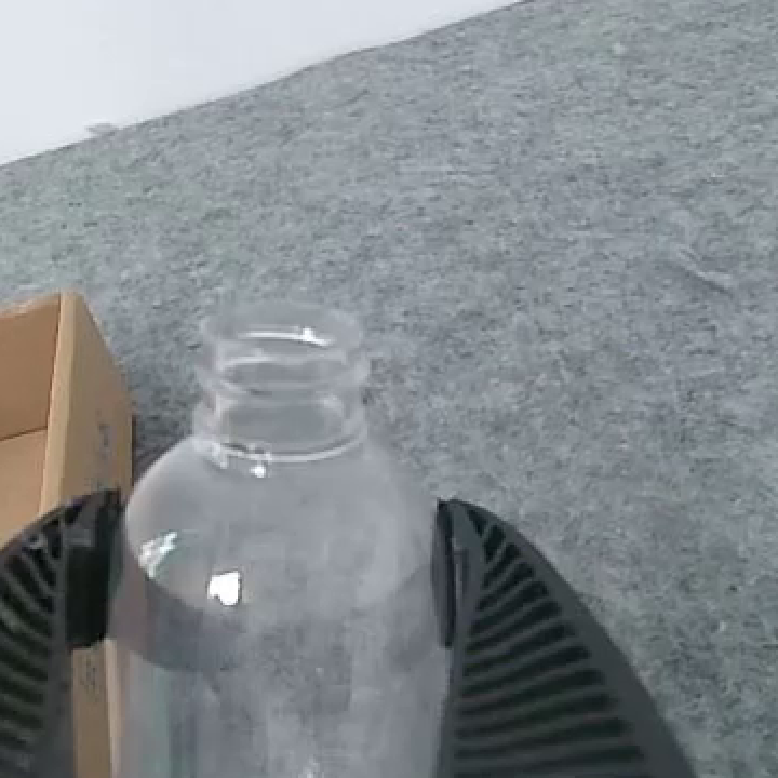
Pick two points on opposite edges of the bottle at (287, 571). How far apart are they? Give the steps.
Physical size ~ 3.8 cm
Edges: (117, 571), (431, 571)
Apparent size = 431 - 117 = 314 px
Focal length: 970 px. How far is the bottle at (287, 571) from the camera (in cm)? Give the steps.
Distance = focal length * physical size / apparent size = 970 * 3.8 / 314 = 11.7 cm
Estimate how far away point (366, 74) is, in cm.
46.2
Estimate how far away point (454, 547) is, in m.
0.117
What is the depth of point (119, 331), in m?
0.364
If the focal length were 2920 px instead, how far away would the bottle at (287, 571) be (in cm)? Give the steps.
Distance = focal length * physical size / apparent size = 2920 * 3.8 / 314 = 35.3 cm
